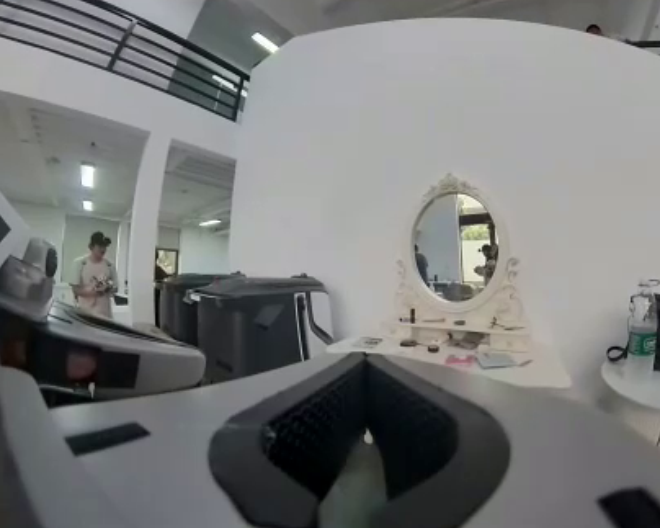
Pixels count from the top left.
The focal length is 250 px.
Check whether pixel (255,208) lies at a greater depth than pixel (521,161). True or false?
true
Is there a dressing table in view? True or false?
true
